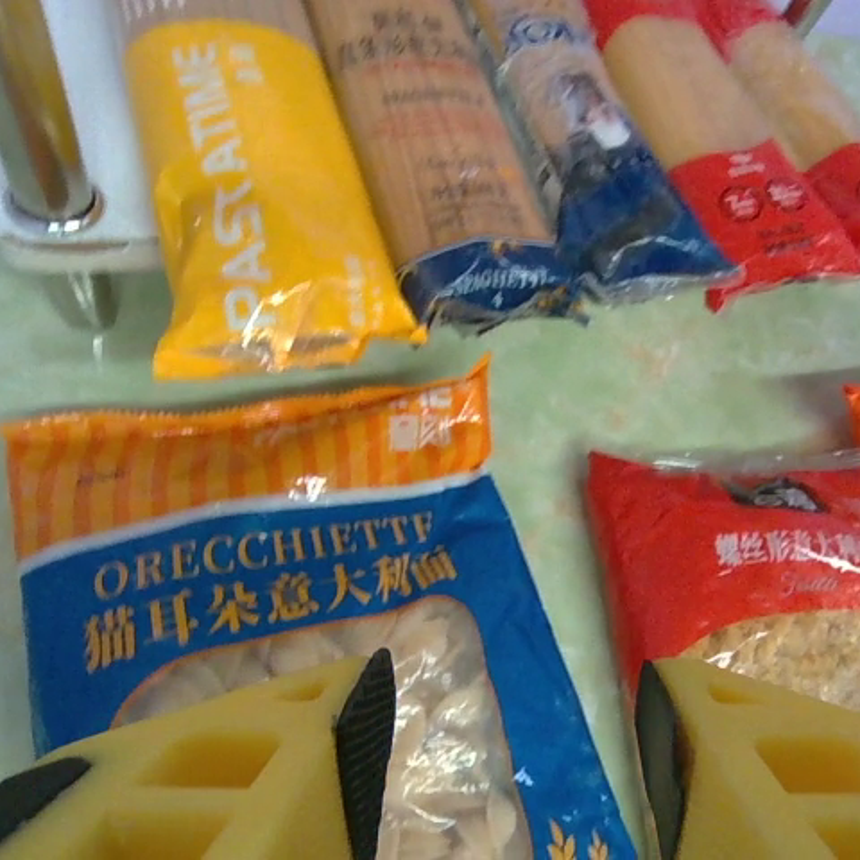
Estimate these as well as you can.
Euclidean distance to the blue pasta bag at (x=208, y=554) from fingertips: 16.9 cm
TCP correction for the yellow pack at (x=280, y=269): 7.9 cm to the left and 0.6 cm up
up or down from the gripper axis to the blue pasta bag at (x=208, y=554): down
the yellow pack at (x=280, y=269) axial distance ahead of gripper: 15.5 cm
